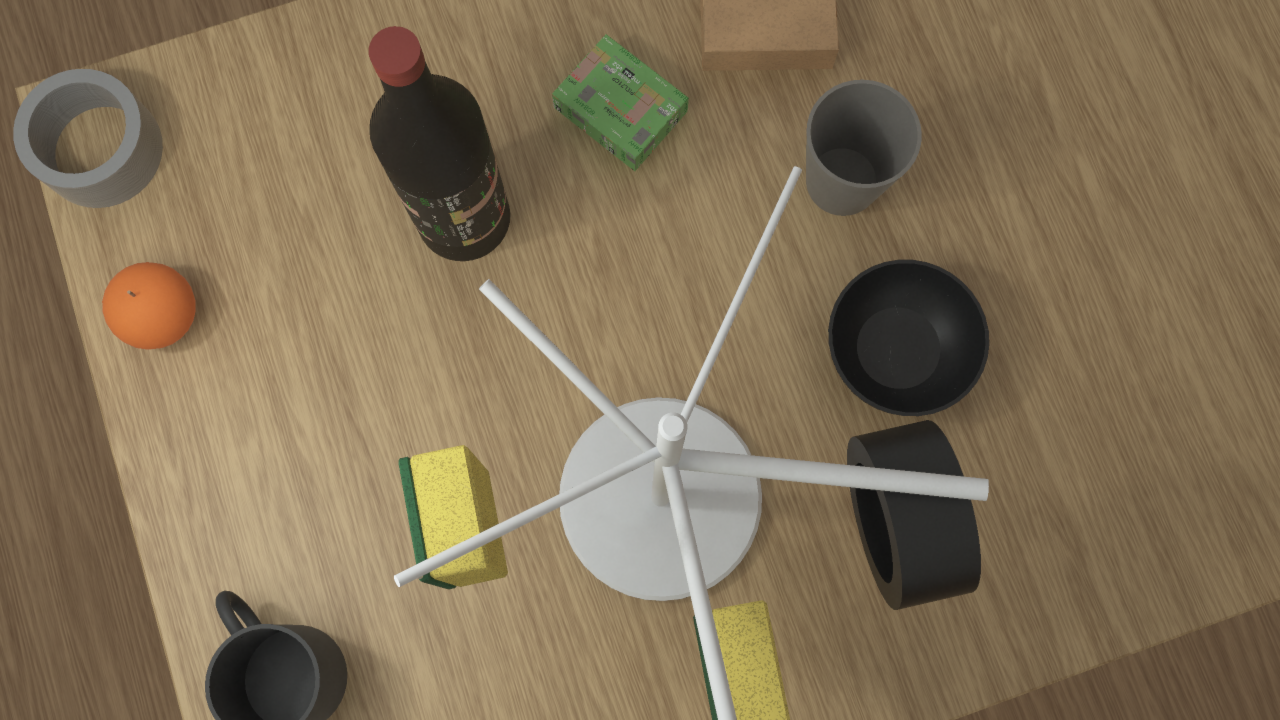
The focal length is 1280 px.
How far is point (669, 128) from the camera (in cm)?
104.0
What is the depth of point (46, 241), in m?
1.784
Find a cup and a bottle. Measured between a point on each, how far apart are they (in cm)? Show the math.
Cup: pixel (858, 145), depth: about 103.3 cm
Bottle: pixel (436, 151), depth: about 82.4 cm
Gap in the image plane: about 31.0 cm
Depth gap = 103.3 - 82.4 = 20.9 cm
Straight-line distance = sqrt(gap in the image plane^2 + depth gap^2) = sqrt(31.0^2 + 20.9^2) = 37.4 cm
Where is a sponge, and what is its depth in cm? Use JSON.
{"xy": [451, 514], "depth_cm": 66.0}
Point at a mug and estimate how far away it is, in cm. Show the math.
Location: (272, 669)
Edge pixels: (213, 655), (343, 655)
Size in the image = 343 - 213 = 130 px
Actual size: about 9.3 cm
Depth = focal length * actual size / size in the image = 1280 * 9.3 / 130 = 91.6 cm
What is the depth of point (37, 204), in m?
1.795
